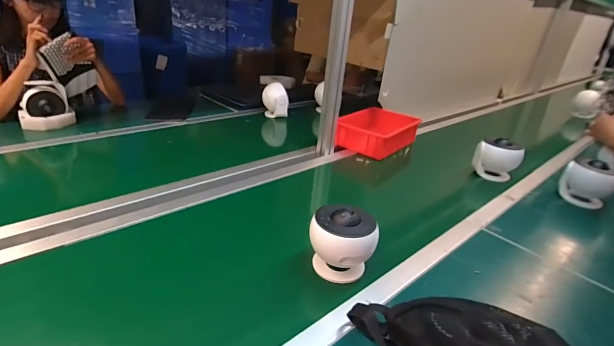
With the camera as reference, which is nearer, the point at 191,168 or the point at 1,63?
the point at 1,63

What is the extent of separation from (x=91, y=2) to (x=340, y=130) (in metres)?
1.948

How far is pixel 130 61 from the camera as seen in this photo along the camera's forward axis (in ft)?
7.966

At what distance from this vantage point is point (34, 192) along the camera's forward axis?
5.098 feet

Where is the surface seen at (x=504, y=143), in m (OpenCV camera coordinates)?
(0.593, -0.090, 1.070)

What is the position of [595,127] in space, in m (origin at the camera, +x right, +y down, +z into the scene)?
(1.109, -0.178, 1.379)

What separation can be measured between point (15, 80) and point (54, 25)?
239 millimetres

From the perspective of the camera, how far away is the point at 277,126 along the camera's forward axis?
4.801ft

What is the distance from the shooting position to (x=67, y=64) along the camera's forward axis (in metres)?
1.144

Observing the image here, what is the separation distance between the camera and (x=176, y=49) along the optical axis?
2.643 m

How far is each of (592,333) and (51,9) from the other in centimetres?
165.1

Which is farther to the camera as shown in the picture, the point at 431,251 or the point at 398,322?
the point at 431,251

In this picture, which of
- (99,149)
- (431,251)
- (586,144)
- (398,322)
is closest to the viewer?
(398,322)

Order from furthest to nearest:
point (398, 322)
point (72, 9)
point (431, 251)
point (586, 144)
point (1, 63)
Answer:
point (72, 9), point (586, 144), point (1, 63), point (431, 251), point (398, 322)

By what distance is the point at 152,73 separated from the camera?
2.641 m

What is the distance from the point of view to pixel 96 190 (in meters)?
1.457

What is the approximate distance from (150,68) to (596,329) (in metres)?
2.835

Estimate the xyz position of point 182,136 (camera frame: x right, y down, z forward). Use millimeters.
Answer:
(-572, -167, 1599)

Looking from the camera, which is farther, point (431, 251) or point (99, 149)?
point (99, 149)

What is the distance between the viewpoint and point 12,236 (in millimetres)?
626

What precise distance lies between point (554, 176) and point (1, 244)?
1.454m

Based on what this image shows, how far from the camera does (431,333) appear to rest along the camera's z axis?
1.544ft

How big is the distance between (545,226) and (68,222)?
1293 mm
